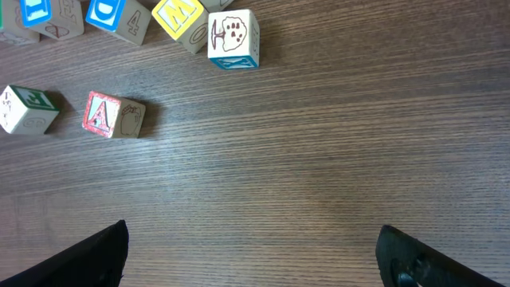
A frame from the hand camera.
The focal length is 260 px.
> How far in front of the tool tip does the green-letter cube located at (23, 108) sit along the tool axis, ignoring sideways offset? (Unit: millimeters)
131 millimeters
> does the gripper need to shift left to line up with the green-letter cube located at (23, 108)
yes
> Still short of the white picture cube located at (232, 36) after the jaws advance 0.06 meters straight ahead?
yes
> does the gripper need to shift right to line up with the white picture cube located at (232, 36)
no
